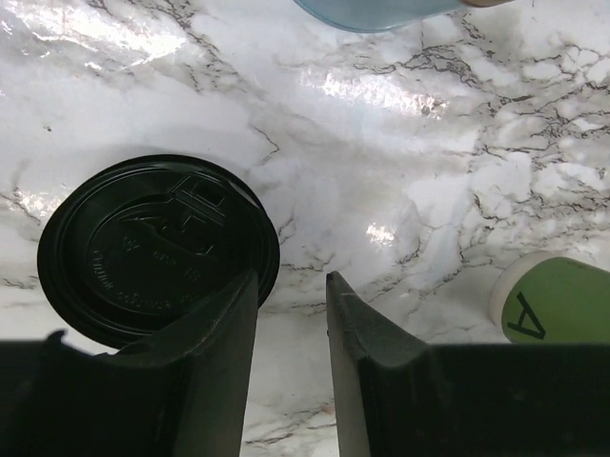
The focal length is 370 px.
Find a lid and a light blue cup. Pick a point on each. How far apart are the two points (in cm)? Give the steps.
Lid: at (159, 230), depth ≈ 15.9 cm
Light blue cup: at (348, 14), depth ≈ 15.4 cm
Offset in the image plane ≈ 12.1 cm
Depth offset = 15.9 - 15.4 = 0.5 cm
Total distance = √(offset in the image plane² + depth offset²) = √(12.1² + 0.5²) = 12.1 cm
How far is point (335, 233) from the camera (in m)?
0.197
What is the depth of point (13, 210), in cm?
15.3
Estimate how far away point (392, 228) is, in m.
0.206
